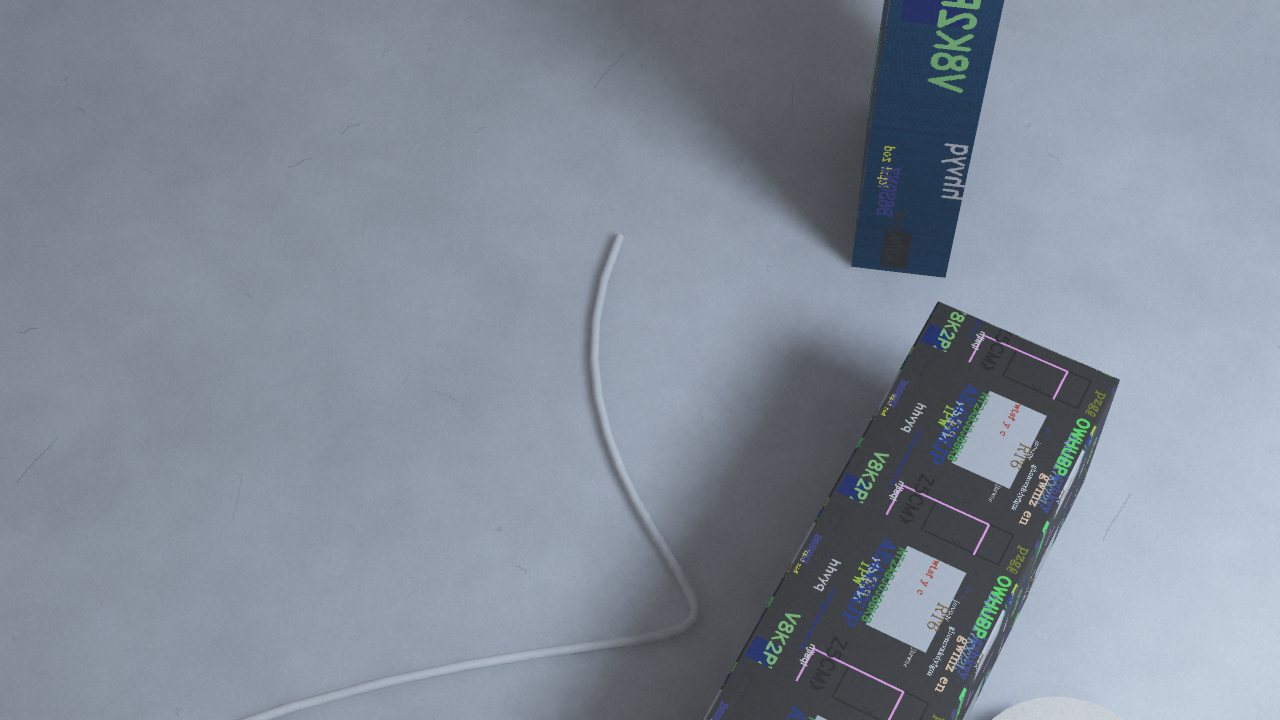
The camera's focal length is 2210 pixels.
**Question:** Of point column 757, row 110 and point column 934, row 338, which lies nearer to the camera?
**Answer:** point column 934, row 338

**Question:** Distance from camera to point column 1002, row 35: does it exceed 50cm? Answer yes or no.
**Answer:** yes

**Question:** Along the viewing direction, how far away is point column 975, row 119? Answer in centimetres. No need to be exact. Digits only.
**Answer:** 74

